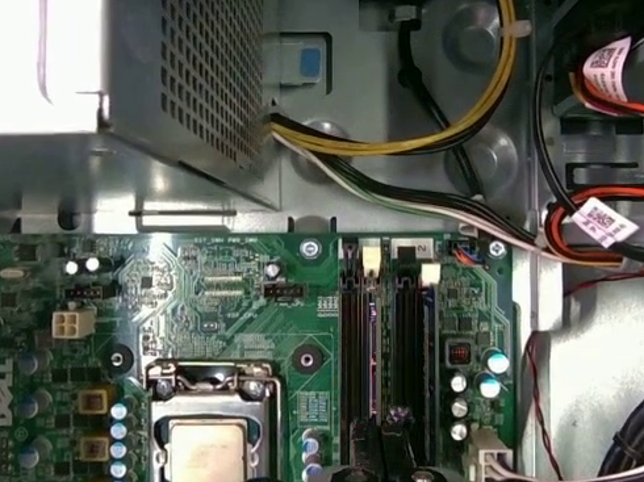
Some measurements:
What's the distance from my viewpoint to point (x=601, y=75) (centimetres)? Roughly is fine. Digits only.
14
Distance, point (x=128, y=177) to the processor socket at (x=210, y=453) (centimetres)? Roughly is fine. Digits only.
13
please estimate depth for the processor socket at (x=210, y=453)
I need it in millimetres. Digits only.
201
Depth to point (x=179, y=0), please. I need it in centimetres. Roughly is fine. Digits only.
9
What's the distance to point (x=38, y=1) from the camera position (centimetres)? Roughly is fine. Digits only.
7
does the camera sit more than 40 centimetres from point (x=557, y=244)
no
